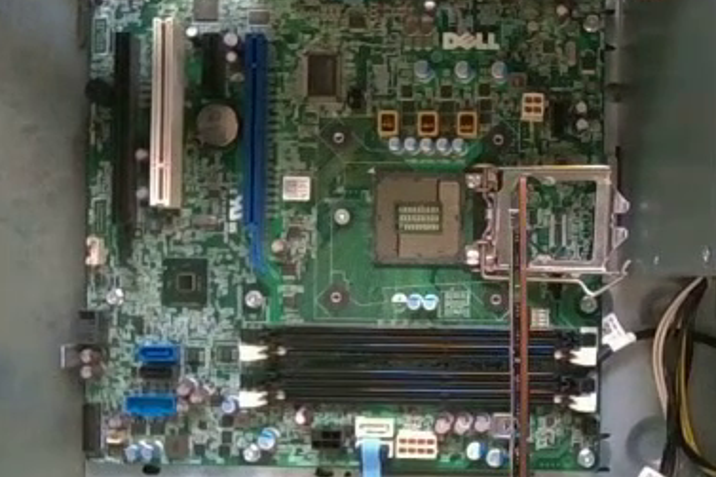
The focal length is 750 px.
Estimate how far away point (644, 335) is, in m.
0.352
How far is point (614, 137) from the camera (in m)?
0.361
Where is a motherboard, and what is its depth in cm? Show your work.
Location: (316, 143)
Edges: (90, 203), (612, 235)
Span in pixels = sqrt((612 - 90)^2 + (235 - 203)^2) = 523 px
Physical span ≈ 24.4 cm
Distance = focal length * physical span / span in pixels = 750 * 24.4 / 523 = 35.0 cm
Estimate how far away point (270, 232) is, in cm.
35.4
